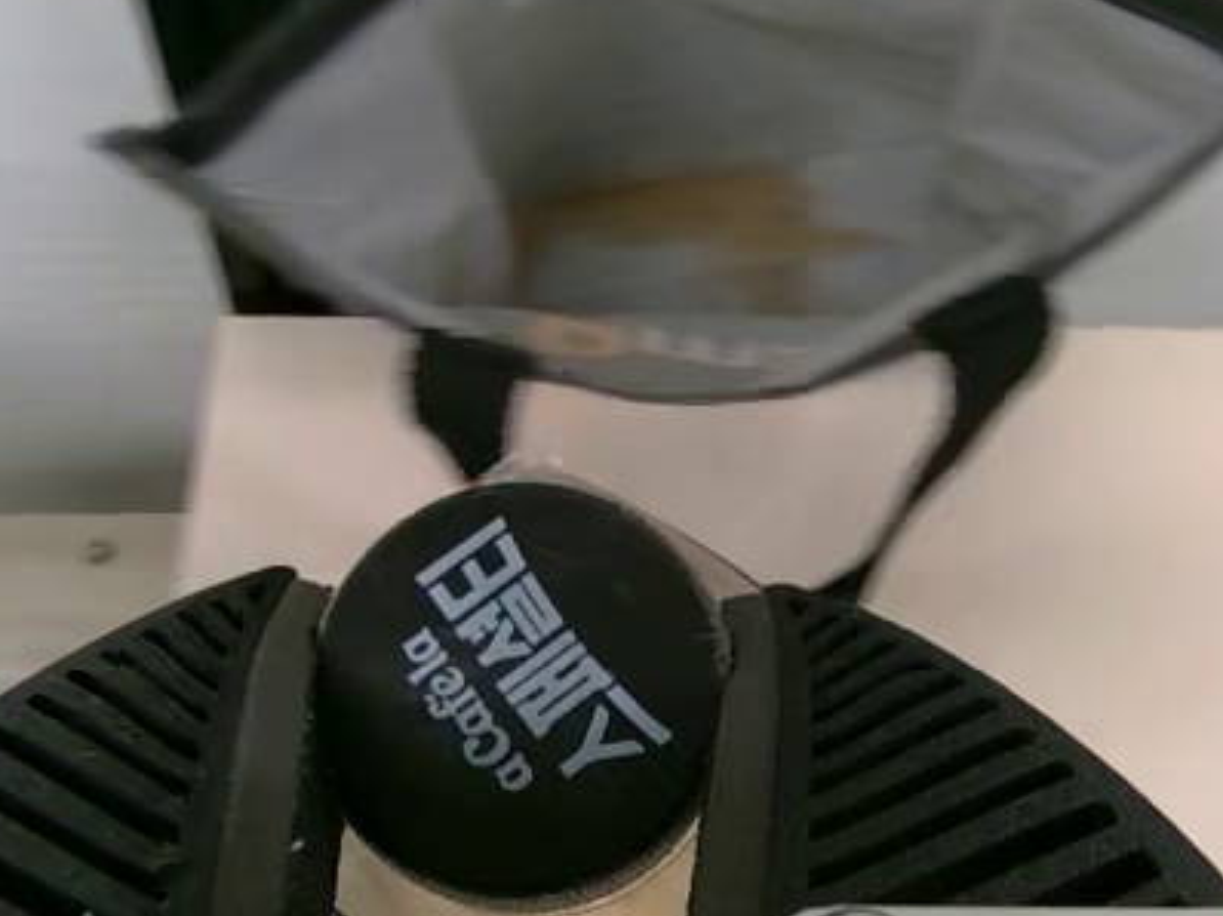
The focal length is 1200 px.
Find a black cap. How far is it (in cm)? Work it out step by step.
Pixel: (526, 647)
Opposite edges: (486, 899), (550, 483)
Size in the image = √((550 - 486)² + (899 - 483)²) = 421 px
Physical size ≈ 3.9 cm
Depth = focal length · physical size / size in the image = 1200 · 3.9 / 421 = 11.1 cm
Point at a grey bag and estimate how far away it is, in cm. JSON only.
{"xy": [677, 90], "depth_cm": 56.0}
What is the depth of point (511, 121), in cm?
53.3
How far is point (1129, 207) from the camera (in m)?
0.249
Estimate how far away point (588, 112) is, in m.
0.556
